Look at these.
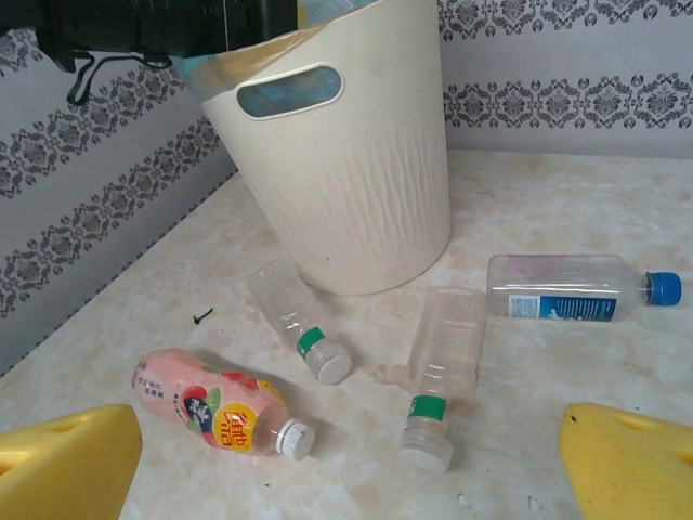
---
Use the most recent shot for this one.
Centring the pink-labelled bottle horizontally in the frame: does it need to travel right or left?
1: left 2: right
2: right
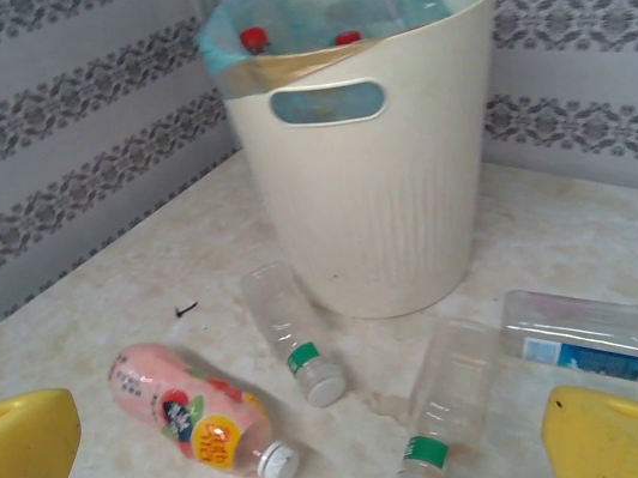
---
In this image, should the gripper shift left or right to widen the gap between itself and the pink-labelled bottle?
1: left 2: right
2: right
